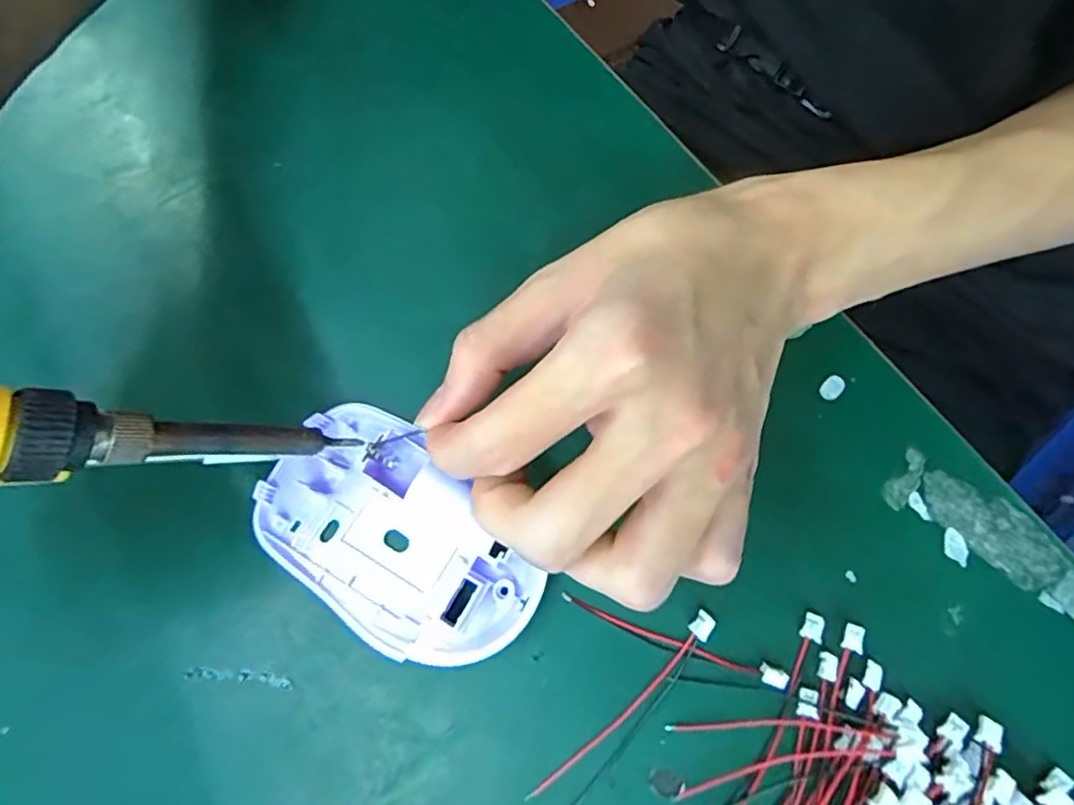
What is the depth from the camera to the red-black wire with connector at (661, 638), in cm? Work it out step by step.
Opposite edges: (561, 594), (782, 686)
True span across the view ≈ 7.3 cm
Span in the image = √((782 − 561)² + (686 − 594)²) = 239 px
Focal length ≈ 610 px
Depth = focal length × true span ÷ span in the image = 610 × 7.3 ÷ 239 = 18.6 cm
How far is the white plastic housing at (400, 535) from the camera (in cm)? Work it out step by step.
Opposite edges: (304, 421), (530, 621)
True span across the view ≈ 9.5 cm
Span in the image = √((530 − 304)² + (621 − 421)²) = 302 px
Depth = focal length × true span ÷ span in the image = 610 × 9.5 ÷ 302 = 19.2 cm
